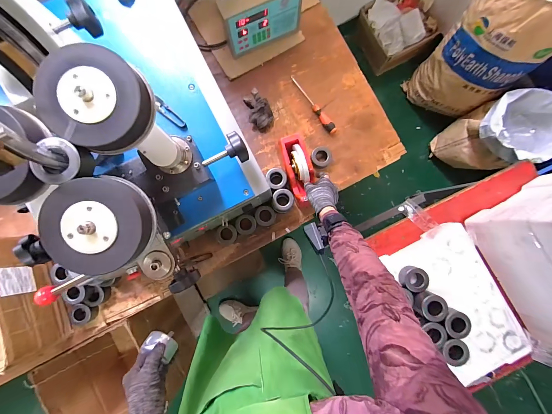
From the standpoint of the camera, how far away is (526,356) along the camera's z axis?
2.061 feet

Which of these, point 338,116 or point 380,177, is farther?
point 380,177

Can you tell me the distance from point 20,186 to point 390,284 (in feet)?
1.81

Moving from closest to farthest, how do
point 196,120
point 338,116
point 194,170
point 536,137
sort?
1. point 194,170
2. point 196,120
3. point 338,116
4. point 536,137

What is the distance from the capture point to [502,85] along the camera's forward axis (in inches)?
41.18

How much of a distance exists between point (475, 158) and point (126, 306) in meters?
1.60

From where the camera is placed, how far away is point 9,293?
1.926ft

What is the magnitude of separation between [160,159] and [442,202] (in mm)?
746

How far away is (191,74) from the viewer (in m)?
0.55

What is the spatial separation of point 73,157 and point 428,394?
484 mm

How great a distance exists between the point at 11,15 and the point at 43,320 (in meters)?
0.67

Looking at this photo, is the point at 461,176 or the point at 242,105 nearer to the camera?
the point at 242,105

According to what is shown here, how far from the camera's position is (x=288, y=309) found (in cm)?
71.0

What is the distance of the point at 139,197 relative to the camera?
364 mm

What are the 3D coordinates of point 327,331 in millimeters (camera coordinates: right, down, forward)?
(223, 544, 1074)

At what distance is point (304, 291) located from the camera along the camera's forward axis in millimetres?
1059

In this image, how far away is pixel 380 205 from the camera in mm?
1386

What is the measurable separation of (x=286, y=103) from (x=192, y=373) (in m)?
0.81

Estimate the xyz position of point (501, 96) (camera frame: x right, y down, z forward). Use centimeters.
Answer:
(98.8, -48.2, 107.9)

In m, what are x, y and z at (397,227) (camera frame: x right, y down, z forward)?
(0.353, 0.059, 0.718)

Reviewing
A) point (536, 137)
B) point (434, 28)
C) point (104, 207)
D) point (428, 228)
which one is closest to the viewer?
point (104, 207)

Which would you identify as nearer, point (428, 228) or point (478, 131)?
point (428, 228)

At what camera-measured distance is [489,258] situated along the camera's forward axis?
69.3cm
